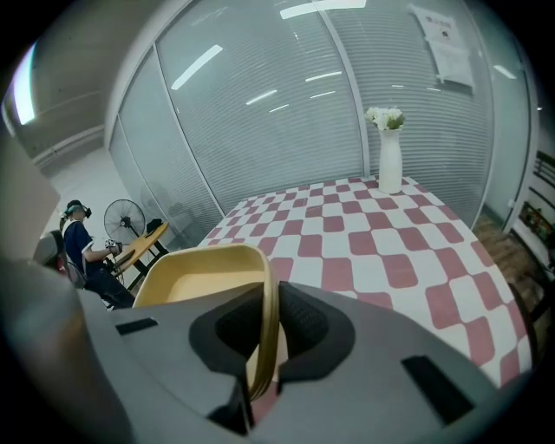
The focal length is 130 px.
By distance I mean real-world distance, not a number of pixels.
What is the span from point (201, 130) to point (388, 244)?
3.639 ft

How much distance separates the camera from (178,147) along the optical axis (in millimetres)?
809

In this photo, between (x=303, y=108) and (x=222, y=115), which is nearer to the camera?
(x=303, y=108)

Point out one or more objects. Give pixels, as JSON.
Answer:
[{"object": "container", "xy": [194, 268]}]

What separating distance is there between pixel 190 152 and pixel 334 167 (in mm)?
998

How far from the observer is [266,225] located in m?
0.515

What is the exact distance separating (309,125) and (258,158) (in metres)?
0.339

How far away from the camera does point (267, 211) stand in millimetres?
616

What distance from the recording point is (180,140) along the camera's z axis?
0.764 meters

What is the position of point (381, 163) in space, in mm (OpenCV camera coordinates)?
(390, -208, 401)

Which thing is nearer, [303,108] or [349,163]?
[303,108]

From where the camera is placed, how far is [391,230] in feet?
0.933

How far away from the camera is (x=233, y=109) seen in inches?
23.44

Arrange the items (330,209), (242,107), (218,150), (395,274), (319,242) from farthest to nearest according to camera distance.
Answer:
(218,150) > (242,107) > (330,209) > (319,242) > (395,274)

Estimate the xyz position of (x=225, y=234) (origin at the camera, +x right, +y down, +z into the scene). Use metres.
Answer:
(-0.240, 0.075, 0.555)

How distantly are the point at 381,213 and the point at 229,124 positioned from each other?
87.7 centimetres

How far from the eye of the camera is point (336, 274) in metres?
0.252

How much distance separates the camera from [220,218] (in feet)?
3.704
